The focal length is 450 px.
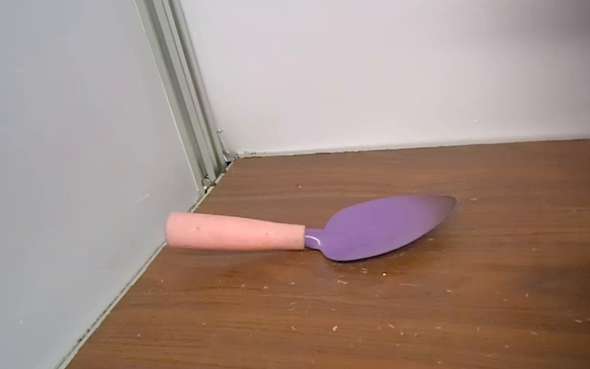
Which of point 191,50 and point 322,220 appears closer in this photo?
point 322,220

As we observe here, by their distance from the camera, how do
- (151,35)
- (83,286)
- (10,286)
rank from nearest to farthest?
(10,286) → (83,286) → (151,35)

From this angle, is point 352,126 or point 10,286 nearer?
point 10,286

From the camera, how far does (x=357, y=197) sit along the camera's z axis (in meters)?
0.403

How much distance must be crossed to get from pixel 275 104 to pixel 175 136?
116 millimetres

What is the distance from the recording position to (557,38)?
0.428 meters

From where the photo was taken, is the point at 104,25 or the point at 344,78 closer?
the point at 104,25

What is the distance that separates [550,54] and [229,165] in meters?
0.357

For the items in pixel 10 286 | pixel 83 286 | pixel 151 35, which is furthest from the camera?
pixel 151 35

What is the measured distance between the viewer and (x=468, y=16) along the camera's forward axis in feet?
1.449

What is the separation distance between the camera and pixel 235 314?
0.297 metres

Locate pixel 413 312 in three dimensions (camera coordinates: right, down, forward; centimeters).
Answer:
(7.3, 7.4, 26.4)

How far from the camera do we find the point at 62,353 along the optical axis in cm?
32.0

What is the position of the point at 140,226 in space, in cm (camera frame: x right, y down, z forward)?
(-14.5, 4.0, 43.3)

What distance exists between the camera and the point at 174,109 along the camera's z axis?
1.660 ft

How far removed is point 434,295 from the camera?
272 millimetres

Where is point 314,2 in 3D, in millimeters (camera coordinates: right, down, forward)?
(21, -161, 480)

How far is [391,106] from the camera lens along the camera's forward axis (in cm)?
49.8

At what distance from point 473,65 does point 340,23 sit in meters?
0.138

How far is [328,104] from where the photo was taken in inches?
20.36

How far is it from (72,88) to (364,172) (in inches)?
10.21

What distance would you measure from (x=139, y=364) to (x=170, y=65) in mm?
317

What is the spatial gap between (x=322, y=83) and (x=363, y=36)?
0.062 meters
